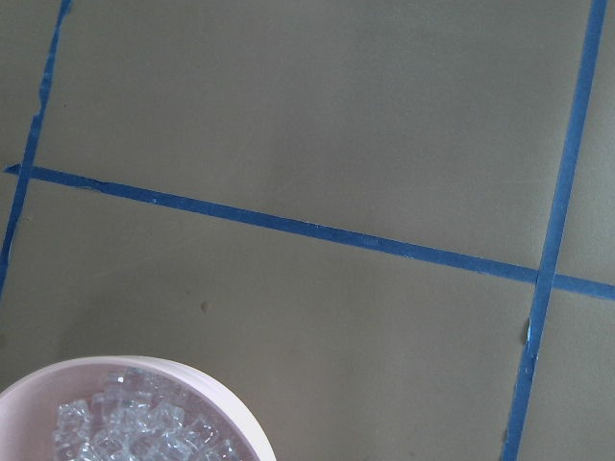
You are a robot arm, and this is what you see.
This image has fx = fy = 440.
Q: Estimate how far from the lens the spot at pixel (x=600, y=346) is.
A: The spot at pixel (x=600, y=346) sits about 11.8 in away.
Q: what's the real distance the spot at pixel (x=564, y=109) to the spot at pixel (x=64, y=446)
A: I get 16.3 in.
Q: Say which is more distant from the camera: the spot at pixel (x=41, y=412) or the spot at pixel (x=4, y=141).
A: My answer is the spot at pixel (x=4, y=141).
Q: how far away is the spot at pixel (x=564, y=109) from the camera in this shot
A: The camera is 12.2 in from the spot at pixel (x=564, y=109).
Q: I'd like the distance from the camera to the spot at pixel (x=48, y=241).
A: Estimated at 13.9 in.
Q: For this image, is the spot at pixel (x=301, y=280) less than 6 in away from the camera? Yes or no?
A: no
